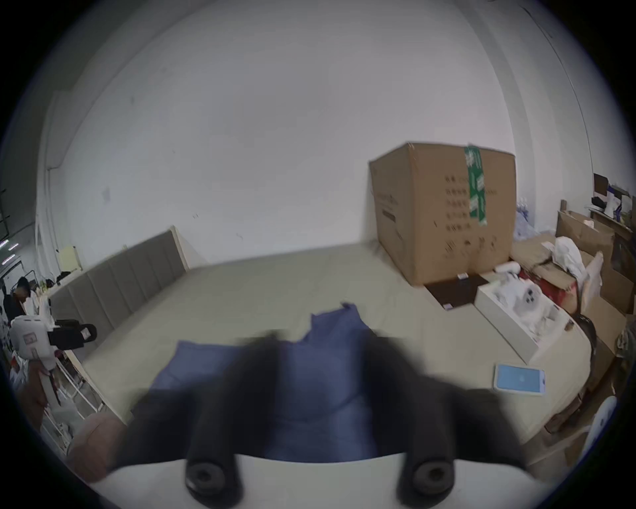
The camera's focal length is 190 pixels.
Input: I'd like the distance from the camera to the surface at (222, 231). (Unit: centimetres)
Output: The surface at (222, 231) sits 124.5 cm from the camera.
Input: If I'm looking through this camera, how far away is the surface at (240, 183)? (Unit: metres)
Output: The camera sees the surface at (240, 183) at a depth of 1.121 m.
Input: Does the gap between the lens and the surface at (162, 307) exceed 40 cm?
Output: yes
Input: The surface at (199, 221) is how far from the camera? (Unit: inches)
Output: The surface at (199, 221) appears at a camera distance of 48.1 in.
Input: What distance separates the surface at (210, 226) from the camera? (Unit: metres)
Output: The surface at (210, 226) sits 1.234 m from the camera.
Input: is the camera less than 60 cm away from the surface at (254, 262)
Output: no
